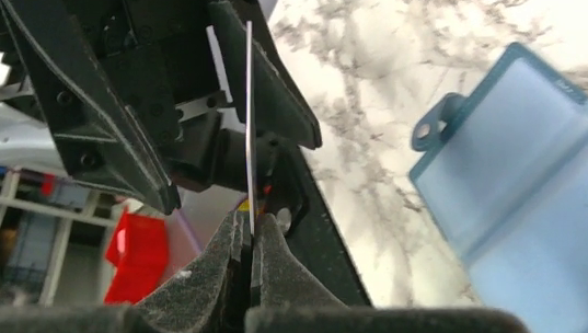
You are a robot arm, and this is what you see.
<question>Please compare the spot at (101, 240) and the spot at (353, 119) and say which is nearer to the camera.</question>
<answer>The spot at (353, 119)</answer>
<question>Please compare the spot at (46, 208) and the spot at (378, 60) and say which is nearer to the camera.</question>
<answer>The spot at (378, 60)</answer>
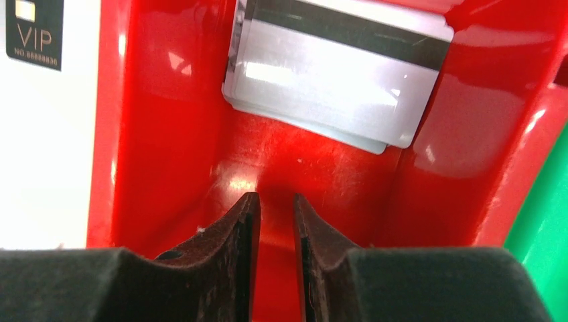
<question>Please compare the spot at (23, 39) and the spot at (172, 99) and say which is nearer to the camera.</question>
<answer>The spot at (172, 99)</answer>
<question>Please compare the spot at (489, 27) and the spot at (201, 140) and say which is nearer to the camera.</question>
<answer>The spot at (489, 27)</answer>
